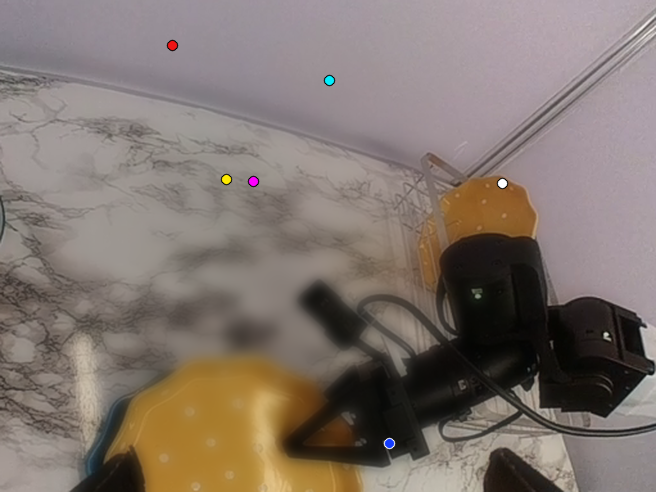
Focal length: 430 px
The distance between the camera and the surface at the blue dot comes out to 283 mm.
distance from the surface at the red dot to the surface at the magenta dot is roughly 207 mm
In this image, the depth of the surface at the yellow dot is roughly 515 mm.
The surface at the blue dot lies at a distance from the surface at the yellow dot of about 362 mm.
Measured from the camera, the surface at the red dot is 484 mm away.
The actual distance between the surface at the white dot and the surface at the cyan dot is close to 295 mm.
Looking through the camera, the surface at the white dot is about 591 mm away.
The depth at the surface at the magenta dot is 541 mm.
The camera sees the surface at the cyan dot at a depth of 614 mm.
